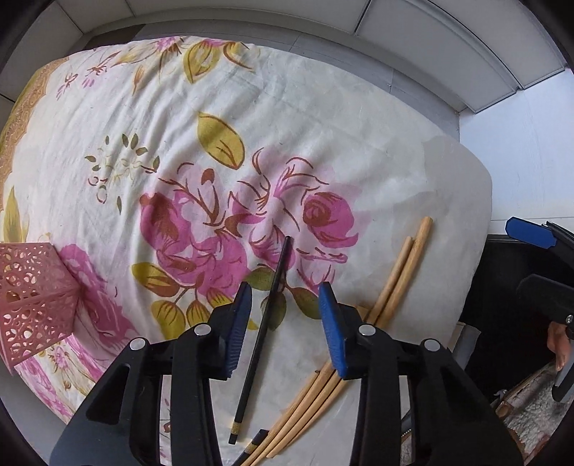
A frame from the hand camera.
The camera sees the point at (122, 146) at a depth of 0.127 meters.
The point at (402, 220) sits 0.141 meters from the camera.
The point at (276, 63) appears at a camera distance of 0.134 meters.
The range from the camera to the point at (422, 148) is 0.140 meters.
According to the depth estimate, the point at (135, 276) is 0.130 meters from the camera.
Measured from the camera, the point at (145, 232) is 0.130 meters away.
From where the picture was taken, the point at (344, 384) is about 0.139 meters away.
